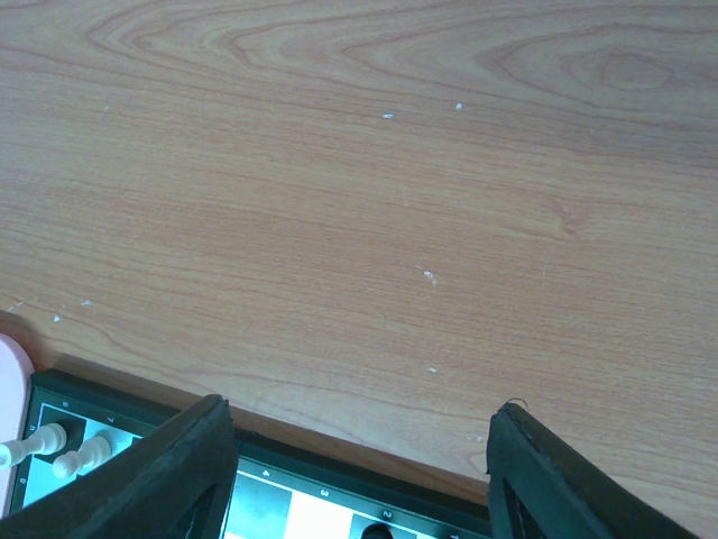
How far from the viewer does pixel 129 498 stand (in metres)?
0.064

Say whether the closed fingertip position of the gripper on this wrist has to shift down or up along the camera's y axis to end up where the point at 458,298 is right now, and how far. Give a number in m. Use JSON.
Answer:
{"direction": "up", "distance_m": 0.019}

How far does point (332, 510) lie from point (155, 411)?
11.1cm

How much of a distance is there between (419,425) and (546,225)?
11.5 cm

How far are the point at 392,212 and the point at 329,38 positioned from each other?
10.0cm

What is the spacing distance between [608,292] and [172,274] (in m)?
0.229

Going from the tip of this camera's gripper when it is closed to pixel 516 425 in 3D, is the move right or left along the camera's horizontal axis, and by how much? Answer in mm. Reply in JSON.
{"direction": "right", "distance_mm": 29}

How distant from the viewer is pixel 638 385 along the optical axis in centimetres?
19.6

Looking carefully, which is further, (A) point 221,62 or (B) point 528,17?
(A) point 221,62

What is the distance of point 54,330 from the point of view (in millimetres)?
273

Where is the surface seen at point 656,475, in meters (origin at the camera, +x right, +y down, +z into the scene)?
(0.133, 0.092, 0.194)

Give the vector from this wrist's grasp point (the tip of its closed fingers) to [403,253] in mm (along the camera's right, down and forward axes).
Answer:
(21, -42, 127)

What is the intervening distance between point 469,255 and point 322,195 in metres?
0.082

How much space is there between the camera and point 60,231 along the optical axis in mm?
273

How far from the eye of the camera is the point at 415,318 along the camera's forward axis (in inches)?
8.67

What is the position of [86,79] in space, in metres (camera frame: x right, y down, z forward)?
(-0.169, -0.118, 0.270)

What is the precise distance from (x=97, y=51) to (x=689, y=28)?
0.319 m

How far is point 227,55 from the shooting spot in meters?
0.247

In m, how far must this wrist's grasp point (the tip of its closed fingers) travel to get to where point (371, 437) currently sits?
0.140

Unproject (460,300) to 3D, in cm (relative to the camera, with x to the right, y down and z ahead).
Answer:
(4.9, 1.5, 21.5)

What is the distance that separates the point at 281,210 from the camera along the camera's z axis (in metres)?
0.238

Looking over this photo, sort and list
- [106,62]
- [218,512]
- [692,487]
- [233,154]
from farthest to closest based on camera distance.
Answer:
[106,62]
[233,154]
[692,487]
[218,512]

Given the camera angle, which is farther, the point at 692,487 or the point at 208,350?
the point at 208,350

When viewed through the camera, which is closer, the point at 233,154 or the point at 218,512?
the point at 218,512

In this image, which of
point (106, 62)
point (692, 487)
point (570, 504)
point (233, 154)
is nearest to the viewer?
point (570, 504)

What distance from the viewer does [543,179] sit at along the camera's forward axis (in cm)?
20.7

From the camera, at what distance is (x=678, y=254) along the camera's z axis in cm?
19.3
